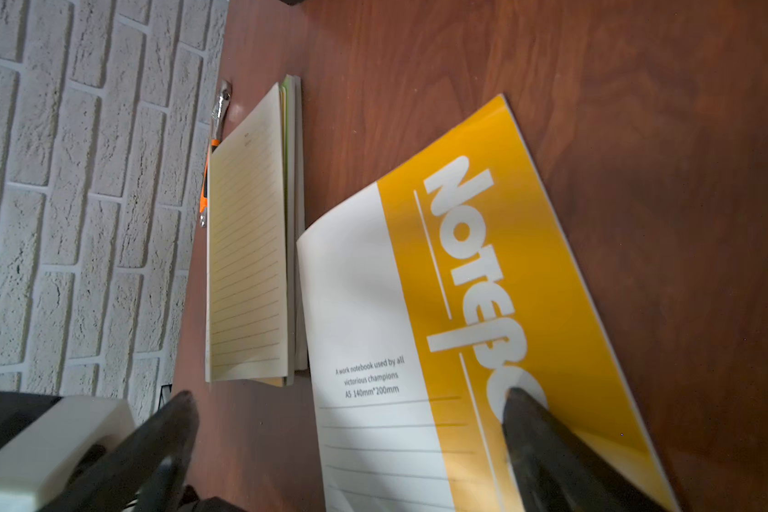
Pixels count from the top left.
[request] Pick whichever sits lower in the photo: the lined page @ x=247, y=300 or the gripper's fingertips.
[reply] The gripper's fingertips are lower in the photo.
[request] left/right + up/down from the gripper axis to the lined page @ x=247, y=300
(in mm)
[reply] Move the gripper 81 mm left and 57 mm down.
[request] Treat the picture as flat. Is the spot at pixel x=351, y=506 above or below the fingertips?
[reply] The spot at pixel x=351, y=506 appears below the fingertips in the picture.
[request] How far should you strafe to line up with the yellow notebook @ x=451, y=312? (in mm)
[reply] 37 mm right.
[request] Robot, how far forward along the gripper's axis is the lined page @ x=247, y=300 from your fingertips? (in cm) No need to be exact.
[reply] That'd be 12 cm.
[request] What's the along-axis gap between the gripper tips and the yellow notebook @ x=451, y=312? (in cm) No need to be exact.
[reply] About 3 cm, forward only.
